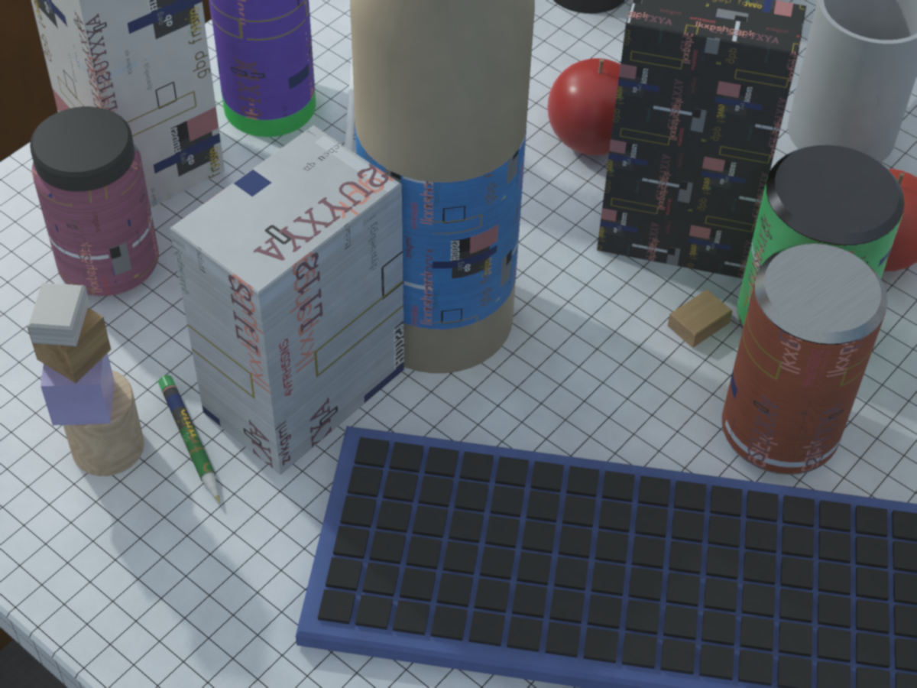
As the crow flies, the block at 699,318 to the jar at 94,200 is 35 cm.
The z-distance from the camera to the jar at 94,200 is 88 cm.
The z-distance from the camera to the block at 699,318 is 93 cm.
The distance between the lens and pixel 261,121 is 102 cm.
From where the picture was taken, the pen at 189,434 is about 87 cm away.
Measured in 3D, the distance from pixel 261,121 to pixel 728,527 is 40 cm.
Looking through the camera, the box at 697,128 is about 88 cm away.
